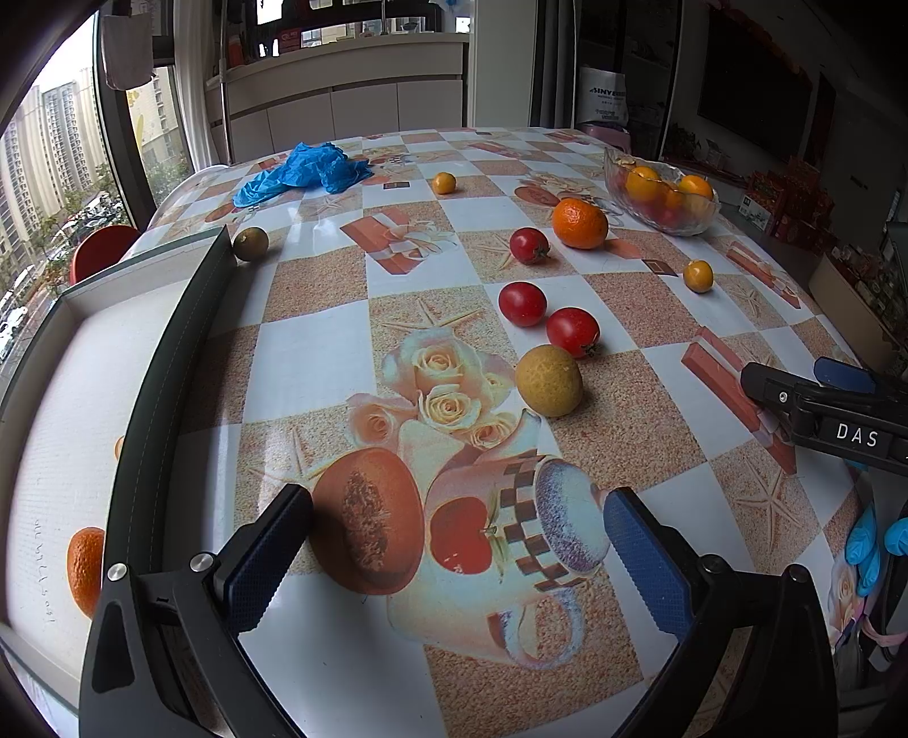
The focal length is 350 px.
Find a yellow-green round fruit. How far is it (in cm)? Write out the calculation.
Pixel: (547, 380)
Edge pixels: (523, 355), (576, 407)
Size in the image = √((576 - 523)² + (407 - 355)²) = 74 px
Physical size ≈ 2.8 cm
Distance from the camera = focal length · physical size / size in the image = 350 · 2.8 / 74 = 13.2 cm
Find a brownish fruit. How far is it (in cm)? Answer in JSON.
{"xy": [249, 243], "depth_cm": 19.9}
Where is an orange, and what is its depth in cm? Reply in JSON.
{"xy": [579, 223], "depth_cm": 19.8}
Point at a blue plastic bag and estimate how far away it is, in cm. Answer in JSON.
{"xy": [306, 170], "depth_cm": 28.3}
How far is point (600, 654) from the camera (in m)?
0.079
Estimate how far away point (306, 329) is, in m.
0.167
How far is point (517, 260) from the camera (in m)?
0.207
